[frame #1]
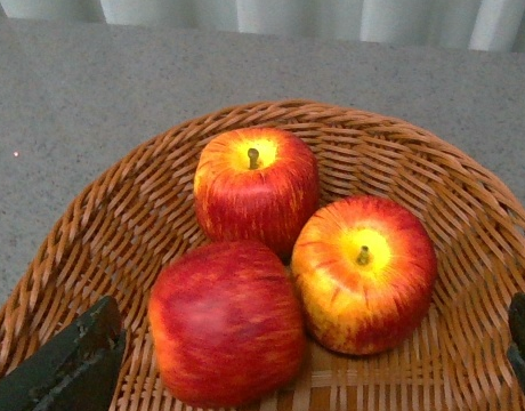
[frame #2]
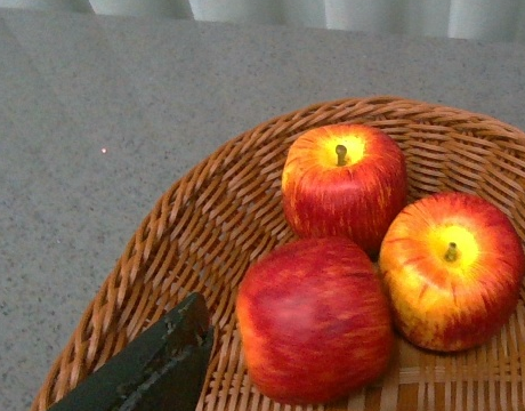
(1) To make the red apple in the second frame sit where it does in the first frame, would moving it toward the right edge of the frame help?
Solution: no
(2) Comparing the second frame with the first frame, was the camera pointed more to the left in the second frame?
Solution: yes
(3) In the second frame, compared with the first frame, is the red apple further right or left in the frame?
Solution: right
